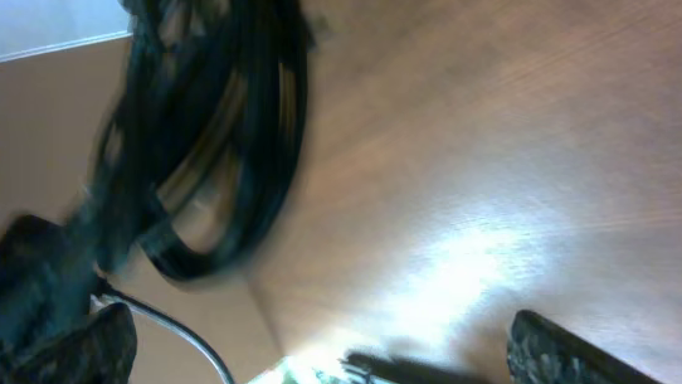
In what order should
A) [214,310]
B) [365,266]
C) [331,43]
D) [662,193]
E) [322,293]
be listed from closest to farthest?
[662,193] < [331,43] < [365,266] < [322,293] < [214,310]

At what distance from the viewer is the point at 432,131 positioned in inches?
12.71

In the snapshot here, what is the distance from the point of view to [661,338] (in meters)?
0.250

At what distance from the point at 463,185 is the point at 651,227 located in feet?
0.394

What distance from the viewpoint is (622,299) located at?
0.259m

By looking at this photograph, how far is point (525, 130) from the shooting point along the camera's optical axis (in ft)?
0.861

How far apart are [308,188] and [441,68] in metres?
0.267

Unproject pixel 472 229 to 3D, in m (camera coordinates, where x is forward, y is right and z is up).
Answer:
(0.331, 0.105, -0.030)

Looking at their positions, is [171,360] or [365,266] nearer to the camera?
[365,266]

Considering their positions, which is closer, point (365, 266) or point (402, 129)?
point (402, 129)

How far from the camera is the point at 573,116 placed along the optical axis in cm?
23.6

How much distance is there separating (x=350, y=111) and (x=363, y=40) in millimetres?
72

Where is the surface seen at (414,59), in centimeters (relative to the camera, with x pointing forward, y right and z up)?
(30.8, 5.6, 10.0)

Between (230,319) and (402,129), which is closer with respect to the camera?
(402,129)

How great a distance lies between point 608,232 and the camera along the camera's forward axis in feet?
0.813

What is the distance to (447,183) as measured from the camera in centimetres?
33.3

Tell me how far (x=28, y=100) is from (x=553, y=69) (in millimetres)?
942

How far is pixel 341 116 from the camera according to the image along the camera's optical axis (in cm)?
40.7

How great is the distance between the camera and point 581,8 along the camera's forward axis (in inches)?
8.27

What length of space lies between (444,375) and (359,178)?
23.1cm

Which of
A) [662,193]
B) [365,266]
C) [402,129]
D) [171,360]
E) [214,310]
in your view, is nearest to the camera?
[662,193]

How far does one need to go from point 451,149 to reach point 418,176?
0.048 metres

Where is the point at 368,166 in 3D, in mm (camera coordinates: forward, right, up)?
(406, 26, 25)
